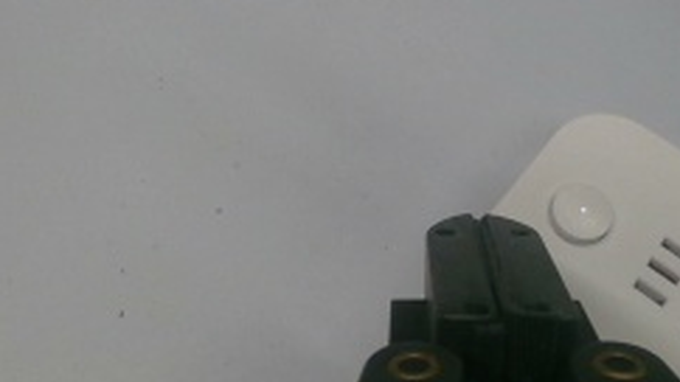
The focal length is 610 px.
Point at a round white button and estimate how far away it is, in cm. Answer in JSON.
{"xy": [583, 214], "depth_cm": 14.0}
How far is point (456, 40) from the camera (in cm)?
19.5
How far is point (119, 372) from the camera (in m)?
0.151
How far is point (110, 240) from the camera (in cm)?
16.4
